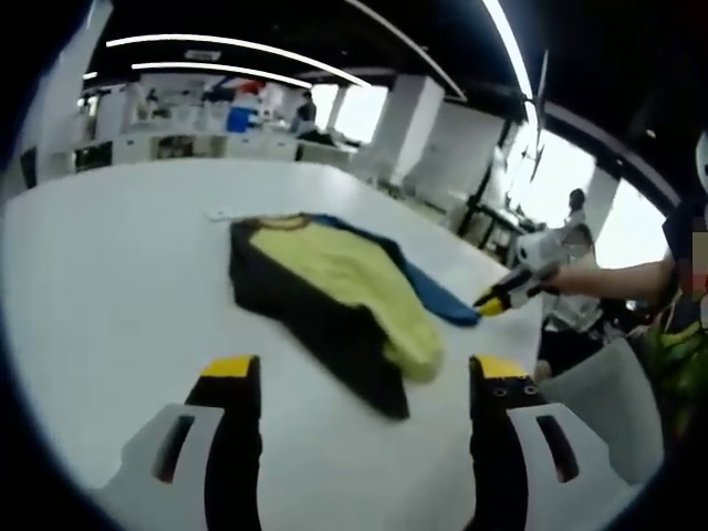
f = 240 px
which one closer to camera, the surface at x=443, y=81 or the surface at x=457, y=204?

the surface at x=457, y=204

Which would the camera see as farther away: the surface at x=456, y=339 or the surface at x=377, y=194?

the surface at x=377, y=194

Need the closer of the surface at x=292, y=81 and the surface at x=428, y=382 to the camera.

the surface at x=428, y=382

